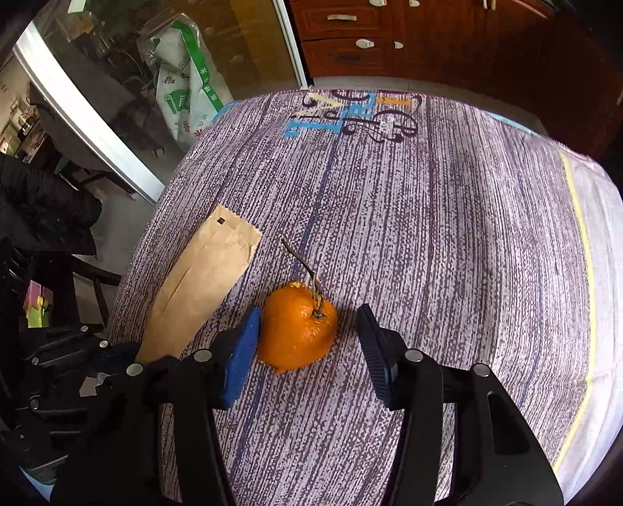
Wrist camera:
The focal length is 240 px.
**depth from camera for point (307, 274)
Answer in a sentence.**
The camera depth at point (307, 274) is 146 millimetres.

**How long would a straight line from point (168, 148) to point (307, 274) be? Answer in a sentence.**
The distance of point (168, 148) from point (307, 274) is about 1382 millimetres.

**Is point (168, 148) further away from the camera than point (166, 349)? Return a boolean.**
True

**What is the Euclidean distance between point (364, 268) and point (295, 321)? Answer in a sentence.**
Taking depth into account, point (364, 268) and point (295, 321) are 52 millimetres apart.

